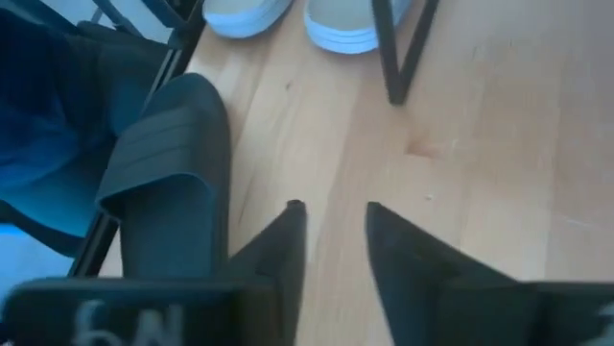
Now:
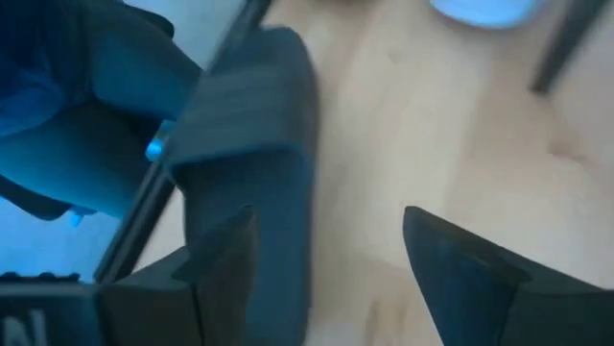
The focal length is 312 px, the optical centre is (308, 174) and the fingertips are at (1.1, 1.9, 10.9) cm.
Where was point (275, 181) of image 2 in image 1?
[187, 201]
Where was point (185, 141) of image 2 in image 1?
[107, 179]
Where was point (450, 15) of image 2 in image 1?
[328, 48]
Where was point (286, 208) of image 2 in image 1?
[196, 222]
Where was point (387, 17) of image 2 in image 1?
[281, 53]
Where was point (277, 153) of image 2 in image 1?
[190, 180]
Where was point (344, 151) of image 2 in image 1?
[252, 168]
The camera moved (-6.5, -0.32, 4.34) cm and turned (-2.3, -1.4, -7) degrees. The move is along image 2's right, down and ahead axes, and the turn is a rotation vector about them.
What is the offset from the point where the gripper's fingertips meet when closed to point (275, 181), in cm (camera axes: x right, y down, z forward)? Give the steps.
Same point in image 1: (187, 201)
Lens distortion: small
Without the rotation = (187, 201) rotated by (2.3, 1.4, 7) degrees = (194, 174)
Parallax in x = 194 − 275 = -81 px
Pixels from centre = 194 − 308 = -114 px
Depth = (focal length × move right − pixels from centre × move ahead) / parallax = (312 × (-6.5) − (-114) × 4.34) / (-81) = (-2028 − (-494.76)) / (-81) = -1533.24 / (-81) = 18.9 cm
Right of the camera = (x − centre x) × depth / focal length = (275 − 308) × 18.9 / 312 = -2.0 cm
Down from the camera = (y − centre y) × depth / focal length = (181 − 174) × 18.9 / 312 = 0.4 cm
Offset = (right, down, depth) − fingertips = (-2.0, 0.4, 18.9) − (1.1, 1.9, 10.9) = (-3.1, -1.5, 8.0) cm
Would the fingertips close on that exact spot? no
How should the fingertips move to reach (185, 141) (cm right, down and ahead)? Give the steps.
Same point in image 1: (107, 179)
Lens distortion: small
Without the rotation = (107, 179) rotated by (2.3, 1.4, 7) degrees = (119, 143)
Parallax in x = 119 − 185 = -66 px
Pixels from centre = 119 − 308 = -189 px
Depth = (focal length × move right − pixels from centre × move ahead) / parallax = (312 × (-6.5) − (-189) × 4.34) / (-66) = (-2028 − (-820.26)) / (-66) = -1207.74 / (-66) = 18.3 cm
Right of the camera = (x − centre x) × depth / focal length = (185 − 308) × 18.3 / 312 = -7.2 cm
Down from the camera = (y − centre y) × depth / focal length = (141 − 174) × 18.3 / 312 = -1.9 cm
Offset = (right, down, depth) − fingertips = (-7.2, -1.9, 18.3) − (1.1, 1.9, 10.9) = (-8.3, -3.8, 7.4) cm
Would the fingertips close on that exact spot? no
